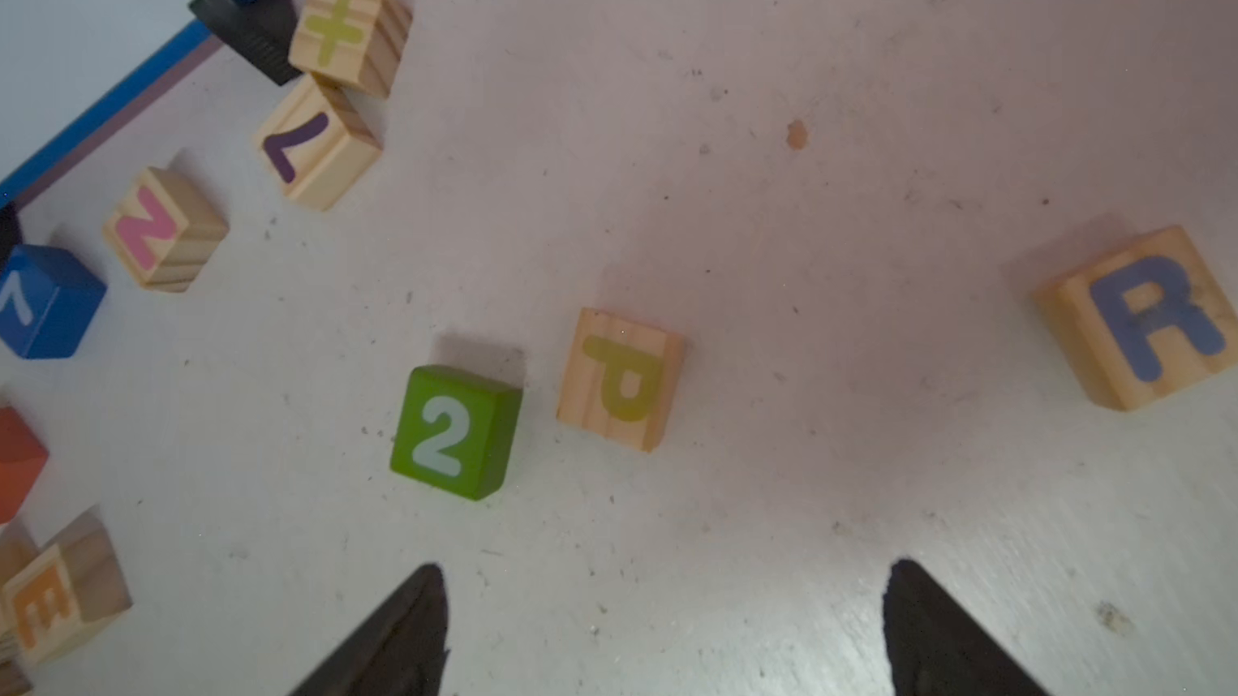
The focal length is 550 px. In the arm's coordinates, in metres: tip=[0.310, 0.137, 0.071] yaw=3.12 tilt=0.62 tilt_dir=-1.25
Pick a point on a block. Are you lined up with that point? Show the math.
Block: pixel (1149, 332)
Going straight down, the gripper lands at: (733, 497)
Offset right in the image ≈ 0.099 m
Offset up in the image ≈ 0.044 m
Image right, in the arm's axes = (cos(yaw), sin(yaw)) = (cos(3.12), sin(3.12)) = (-1.000, 0.022)
Image up, in the arm's axes = (-sin(yaw), cos(yaw)) = (-0.022, -1.000)
Move = offset right × image right + offset up × image up = 0.099 × (-1.000, 0.022) + 0.044 × (-0.022, -1.000) = (-0.100, -0.042) m
Goal = tip + move = (0.310, 0.137) + (-0.100, -0.042) = (0.210, 0.095) m
Distance to move = √((-0.100)² + (-0.042)²) = 0.108 m
Lined up (within 0.02 m)? 0.108 ≥ 0.02, so no
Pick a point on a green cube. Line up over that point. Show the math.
Green cube: pixel (457, 410)
Going straight down, the gripper lands at: (733, 497)
Offset right in the image ≈ -0.078 m
Offset up in the image ≈ 0.021 m
Image right, in the arm's axes = (cos(yaw), sin(yaw)) = (cos(3.12), sin(3.12)) = (-1.000, 0.022)
Image up, in the arm's axes = (-sin(yaw), cos(yaw)) = (-0.022, -1.000)
Move = offset right × image right + offset up × image up = -0.078 × (-1.000, 0.022) + 0.021 × (-0.022, -1.000) = (0.078, -0.023) m
Goal = tip + move = (0.310, 0.137) + (0.078, -0.023) = (0.388, 0.114) m
Distance to move = √(0.078² + (-0.023)²) = 0.081 m
Lined up to begin with (within 0.02 m)? 0.081 ≥ 0.02, so no
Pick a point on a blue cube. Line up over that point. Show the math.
Blue cube: pixel (46, 294)
Going straight down, the gripper lands at: (733, 497)
Offset right in the image ≈ -0.253 m
Offset up in the image ≈ 0.056 m
Image right, in the arm's axes = (cos(yaw), sin(yaw)) = (cos(3.12), sin(3.12)) = (-1.000, 0.022)
Image up, in the arm's axes = (-sin(yaw), cos(yaw)) = (-0.022, -1.000)
Move = offset right × image right + offset up × image up = -0.253 × (-1.000, 0.022) + 0.056 × (-0.022, -1.000) = (0.252, -0.062) m
Goal = tip + move = (0.310, 0.137) + (0.252, -0.062) = (0.562, 0.075) m
Distance to move = √(0.252² + (-0.062)²) = 0.260 m
Lined up to begin with (within 0.02 m)? 0.260 ≥ 0.02, so no
